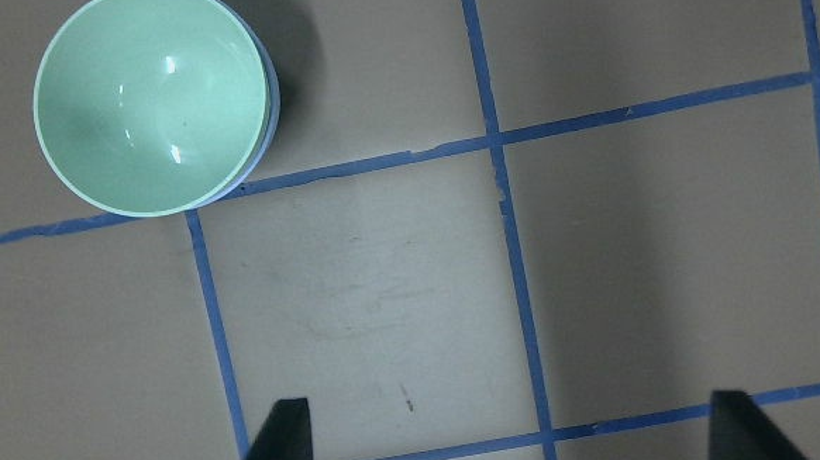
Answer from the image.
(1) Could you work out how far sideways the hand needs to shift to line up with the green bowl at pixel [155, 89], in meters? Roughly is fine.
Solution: Left 0.23 metres.
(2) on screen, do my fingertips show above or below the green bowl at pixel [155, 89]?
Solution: Below.
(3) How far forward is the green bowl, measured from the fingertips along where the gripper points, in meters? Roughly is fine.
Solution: Roughly 0.33 metres.
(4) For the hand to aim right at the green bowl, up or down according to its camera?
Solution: Up.
